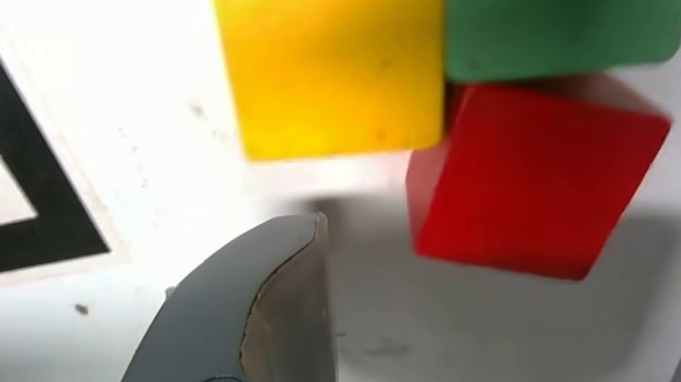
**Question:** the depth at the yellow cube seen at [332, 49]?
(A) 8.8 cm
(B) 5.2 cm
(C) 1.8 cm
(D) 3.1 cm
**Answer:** A

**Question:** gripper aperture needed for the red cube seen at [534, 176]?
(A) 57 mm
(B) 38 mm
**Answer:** B

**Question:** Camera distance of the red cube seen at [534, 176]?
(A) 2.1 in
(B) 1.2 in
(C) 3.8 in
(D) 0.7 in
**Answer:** C

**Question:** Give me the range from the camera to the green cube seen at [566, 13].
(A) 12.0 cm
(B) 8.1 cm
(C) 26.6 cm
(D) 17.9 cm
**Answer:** B

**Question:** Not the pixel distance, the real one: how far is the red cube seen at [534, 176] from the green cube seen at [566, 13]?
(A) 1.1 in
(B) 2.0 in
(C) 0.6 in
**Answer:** A

